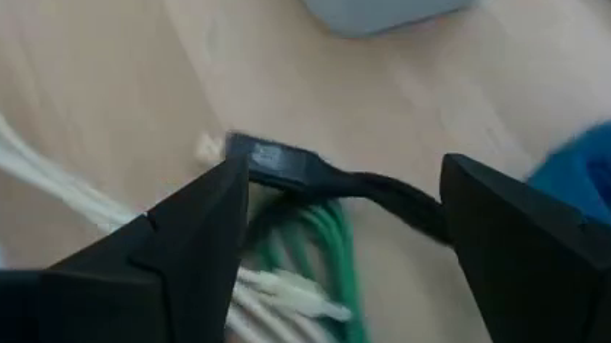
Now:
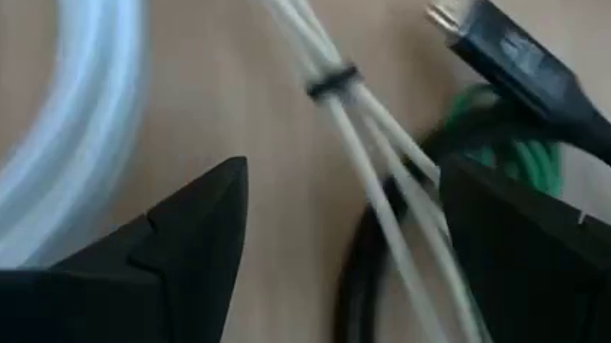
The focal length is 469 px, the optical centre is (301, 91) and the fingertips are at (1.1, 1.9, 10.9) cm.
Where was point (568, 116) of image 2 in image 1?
[315, 183]
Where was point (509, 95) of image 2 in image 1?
[275, 186]
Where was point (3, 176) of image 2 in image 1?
out of view
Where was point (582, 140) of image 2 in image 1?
[339, 191]
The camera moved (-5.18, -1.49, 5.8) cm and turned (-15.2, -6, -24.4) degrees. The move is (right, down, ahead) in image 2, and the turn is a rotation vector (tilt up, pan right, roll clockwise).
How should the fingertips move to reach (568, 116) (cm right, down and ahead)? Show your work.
In image 1: (315, 183)
Lens distortion: small
With the camera's turn undone = (315, 183) rotated by (15.2, 6, 24.4) degrees = (350, 69)
Shift in x = 350 − 568 = -218 px
Pixels from centre = 350 − 301 = 49 px
Depth = (focal length × move right − pixels from centre × move ahead) ÷ shift = (469 × (-5.18) − 49 × 5.8) ÷ (-218) = (-2429.42 − 284.2) ÷ (-218) = -2713.62 ÷ (-218) = 12.4 cm
Right of the camera = (x − centre x) × depth ÷ focal length = (568 − 301) × 12.4 ÷ 469 = 7.1 cm
Down from the camera = (y − centre y) × depth ÷ focal length = (116 − 91) × 12.4 ÷ 469 = 0.7 cm
Offset = (right, down, depth) − fingertips = (7.1, 0.7, 12.4) − (1.1, 1.9, 10.9) = (6.0, -1.2, 1.5) cm
Between the fingers? no
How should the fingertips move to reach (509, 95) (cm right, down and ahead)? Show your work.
In image 1: (275, 186)
Lens distortion: small
With the camera's turn undone = (275, 186) rotated by (15.2, 6, 24.4) degrees = (313, 55)
Shift in x = 313 − 509 = -196 px
Pixels from centre = 313 − 301 = 12 px
Depth = (focal length × move right − pixels from centre × move ahead) ÷ shift = (469 × (-5.18) − 12 × 5.8) ÷ (-196) = (-2429.42 − 69.6) ÷ (-196) = -2499.02 ÷ (-196) = 12.8 cm
Right of the camera = (x − centre x) × depth ÷ focal length = (509 − 301) × 12.8 ÷ 469 = 5.7 cm
Down from the camera = (y − centre y) × depth ÷ focal length = (95 − 91) × 12.8 ÷ 469 = 0.1 cm
Offset = (right, down, depth) − fingertips = (5.7, 0.1, 12.8) − (1.1, 1.9, 10.9) = (4.6, -1.8, 1.9) cm
Between the fingers? no
